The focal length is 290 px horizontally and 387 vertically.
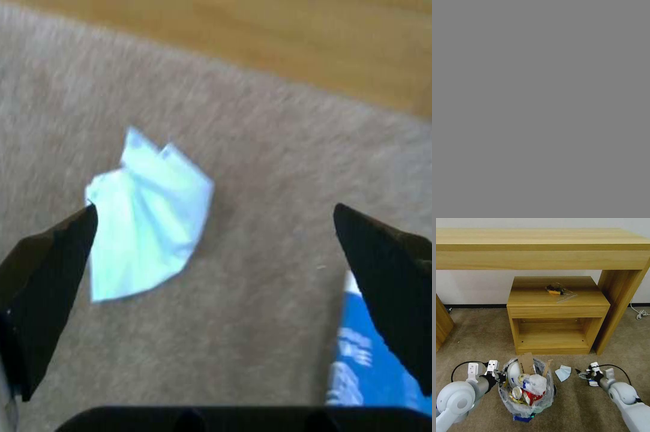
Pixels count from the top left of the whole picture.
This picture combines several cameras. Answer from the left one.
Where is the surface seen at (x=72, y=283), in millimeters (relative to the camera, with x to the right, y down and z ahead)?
(-50, 17, 97)

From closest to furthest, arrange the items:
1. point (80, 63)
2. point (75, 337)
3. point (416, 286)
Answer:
point (416, 286)
point (75, 337)
point (80, 63)

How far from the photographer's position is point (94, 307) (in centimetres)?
26.0

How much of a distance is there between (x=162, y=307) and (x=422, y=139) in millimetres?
291

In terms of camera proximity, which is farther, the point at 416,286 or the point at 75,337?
the point at 75,337

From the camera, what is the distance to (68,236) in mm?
96

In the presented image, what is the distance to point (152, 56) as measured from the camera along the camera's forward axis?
13.51 inches

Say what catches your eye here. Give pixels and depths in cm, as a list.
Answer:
- blue-white packet (356, 360): 23.3 cm

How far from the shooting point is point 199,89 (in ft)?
1.085

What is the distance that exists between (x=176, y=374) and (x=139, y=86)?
23.7cm

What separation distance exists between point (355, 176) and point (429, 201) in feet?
0.226

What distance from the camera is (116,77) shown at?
13.19 inches

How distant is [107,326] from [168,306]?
0.055m

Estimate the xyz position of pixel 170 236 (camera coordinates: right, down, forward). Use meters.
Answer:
(-0.043, 0.014, 0.269)

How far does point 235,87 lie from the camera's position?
0.331 meters

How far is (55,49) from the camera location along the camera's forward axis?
347mm

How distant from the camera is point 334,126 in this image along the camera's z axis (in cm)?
31.7

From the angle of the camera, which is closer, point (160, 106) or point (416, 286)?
point (416, 286)
